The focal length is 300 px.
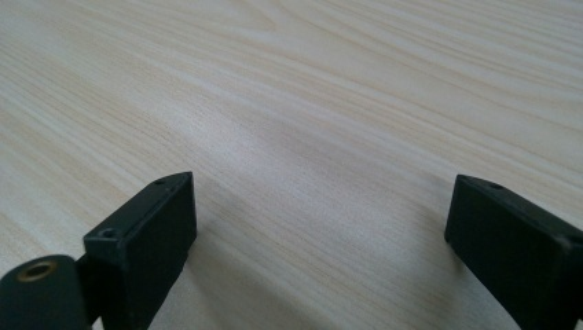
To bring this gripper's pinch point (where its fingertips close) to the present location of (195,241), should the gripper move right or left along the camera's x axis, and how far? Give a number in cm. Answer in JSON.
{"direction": "left", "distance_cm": 4.2}

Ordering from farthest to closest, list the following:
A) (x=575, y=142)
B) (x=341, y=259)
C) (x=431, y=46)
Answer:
(x=431, y=46), (x=575, y=142), (x=341, y=259)

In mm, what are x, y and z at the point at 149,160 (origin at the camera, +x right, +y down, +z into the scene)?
(-56, -2, 117)

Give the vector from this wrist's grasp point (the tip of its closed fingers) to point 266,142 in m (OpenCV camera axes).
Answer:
(-0.019, -0.016, 0.009)

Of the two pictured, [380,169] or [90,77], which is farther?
[90,77]

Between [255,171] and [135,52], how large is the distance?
89 millimetres

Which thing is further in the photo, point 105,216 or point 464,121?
point 464,121

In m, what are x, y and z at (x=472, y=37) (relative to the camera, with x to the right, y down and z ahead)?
(0.092, -0.064, 0.150)

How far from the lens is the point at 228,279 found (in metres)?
0.097

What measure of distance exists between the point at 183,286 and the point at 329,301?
4.7cm

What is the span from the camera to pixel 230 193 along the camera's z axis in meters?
0.111

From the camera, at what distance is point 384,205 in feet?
0.359

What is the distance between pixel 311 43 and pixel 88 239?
0.129 meters

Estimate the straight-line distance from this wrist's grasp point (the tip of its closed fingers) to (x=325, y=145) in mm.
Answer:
17

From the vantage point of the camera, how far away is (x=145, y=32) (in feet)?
0.495

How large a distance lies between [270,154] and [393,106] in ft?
0.191

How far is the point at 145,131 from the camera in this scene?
124mm

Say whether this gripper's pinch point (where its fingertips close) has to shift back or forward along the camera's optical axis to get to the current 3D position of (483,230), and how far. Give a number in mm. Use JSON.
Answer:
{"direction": "back", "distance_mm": 39}

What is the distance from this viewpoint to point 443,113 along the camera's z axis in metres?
0.128

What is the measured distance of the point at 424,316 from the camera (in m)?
0.092

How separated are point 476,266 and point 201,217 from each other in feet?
0.282

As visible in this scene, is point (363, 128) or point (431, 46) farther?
point (431, 46)

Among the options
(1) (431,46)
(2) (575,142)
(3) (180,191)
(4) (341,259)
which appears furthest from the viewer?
(1) (431,46)

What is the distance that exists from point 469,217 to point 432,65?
0.294 feet

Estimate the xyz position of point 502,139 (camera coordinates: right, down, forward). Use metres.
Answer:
(0.087, -0.010, 0.123)

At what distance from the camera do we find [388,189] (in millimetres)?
112

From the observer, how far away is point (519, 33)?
15.1 cm
